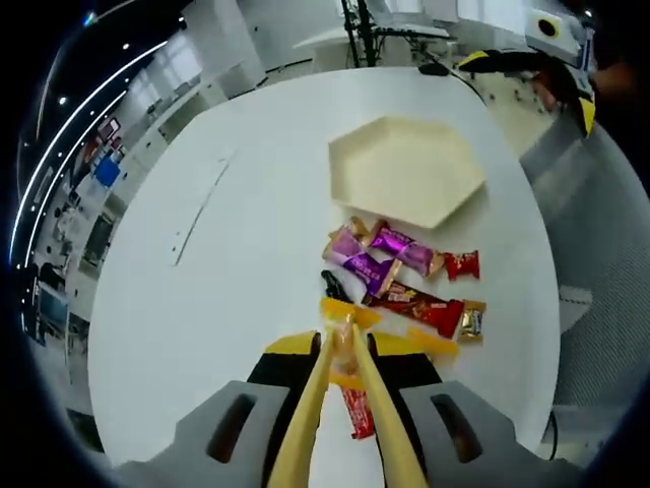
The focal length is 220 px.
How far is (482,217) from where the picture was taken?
0.745ft

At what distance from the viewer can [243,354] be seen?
207 millimetres

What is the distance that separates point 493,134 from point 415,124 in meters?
0.17

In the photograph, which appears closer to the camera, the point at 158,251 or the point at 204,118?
the point at 158,251

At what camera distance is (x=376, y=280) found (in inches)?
7.99

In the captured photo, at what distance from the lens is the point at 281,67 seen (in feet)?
11.20

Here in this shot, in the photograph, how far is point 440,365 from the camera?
0.17 metres

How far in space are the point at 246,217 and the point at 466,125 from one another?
0.43 meters

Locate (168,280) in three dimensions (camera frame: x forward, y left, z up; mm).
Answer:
(288, 312, -71)

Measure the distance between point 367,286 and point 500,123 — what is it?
2.21 m

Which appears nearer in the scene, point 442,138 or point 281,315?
point 281,315

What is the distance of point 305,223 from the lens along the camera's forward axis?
0.28 m

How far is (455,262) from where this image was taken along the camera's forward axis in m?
0.20

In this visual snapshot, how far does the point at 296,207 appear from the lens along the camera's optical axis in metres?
0.29

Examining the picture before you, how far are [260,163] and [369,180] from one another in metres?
0.22

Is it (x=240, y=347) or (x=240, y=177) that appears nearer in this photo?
(x=240, y=347)

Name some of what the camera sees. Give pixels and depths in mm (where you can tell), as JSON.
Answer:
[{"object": "white table", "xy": [223, 275], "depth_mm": 266}, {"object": "small red candy", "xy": [460, 264], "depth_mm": 196}, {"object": "grey mesh chair", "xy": [599, 234]}, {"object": "cream hexagonal tray", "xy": [406, 168], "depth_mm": 283}, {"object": "long red bar", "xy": [421, 305], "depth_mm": 187}, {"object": "yellow-wrapped candy", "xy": [345, 323], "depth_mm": 138}]

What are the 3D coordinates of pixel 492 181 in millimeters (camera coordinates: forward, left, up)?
(248, -220, 86)
